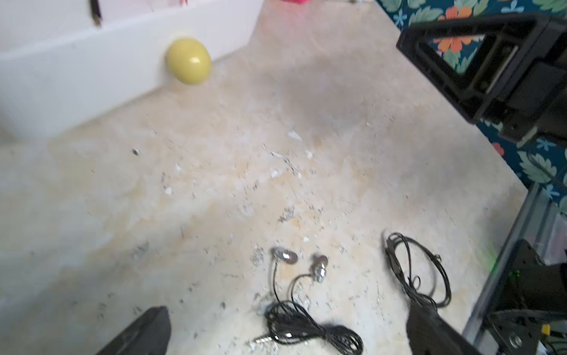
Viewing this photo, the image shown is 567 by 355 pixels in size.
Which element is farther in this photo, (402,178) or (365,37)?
(365,37)

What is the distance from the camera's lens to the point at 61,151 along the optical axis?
0.222 m

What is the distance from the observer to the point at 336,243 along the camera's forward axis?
11.31 inches

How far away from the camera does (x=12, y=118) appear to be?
13.3cm

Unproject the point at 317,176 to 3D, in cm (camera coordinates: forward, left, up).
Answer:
(31.7, -4.1, 0.1)

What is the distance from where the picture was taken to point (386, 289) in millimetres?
287

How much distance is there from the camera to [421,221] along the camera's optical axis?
1.166 feet

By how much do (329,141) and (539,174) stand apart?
54.2 centimetres

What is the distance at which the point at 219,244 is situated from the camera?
23.9cm

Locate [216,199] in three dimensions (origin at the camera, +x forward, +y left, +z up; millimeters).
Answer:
(255, 65, -20)

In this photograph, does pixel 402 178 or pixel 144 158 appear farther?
pixel 402 178

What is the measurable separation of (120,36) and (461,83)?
224 mm

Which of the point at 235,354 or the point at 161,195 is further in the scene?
the point at 161,195

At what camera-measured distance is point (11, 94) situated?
0.122m

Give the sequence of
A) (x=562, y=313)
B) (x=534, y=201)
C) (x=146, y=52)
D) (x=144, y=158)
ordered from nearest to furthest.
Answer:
(x=146, y=52)
(x=144, y=158)
(x=562, y=313)
(x=534, y=201)

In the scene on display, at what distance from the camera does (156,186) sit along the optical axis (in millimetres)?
239

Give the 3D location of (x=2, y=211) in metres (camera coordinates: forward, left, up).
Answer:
(0.191, 0.199, -0.022)

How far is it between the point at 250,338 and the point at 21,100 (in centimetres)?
20.6

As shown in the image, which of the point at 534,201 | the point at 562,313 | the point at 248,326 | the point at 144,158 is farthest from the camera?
the point at 534,201

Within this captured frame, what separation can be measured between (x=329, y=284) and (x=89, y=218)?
0.713ft

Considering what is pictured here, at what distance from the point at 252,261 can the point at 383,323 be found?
15.1 cm

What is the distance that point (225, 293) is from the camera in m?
0.223

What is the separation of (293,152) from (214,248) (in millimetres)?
142
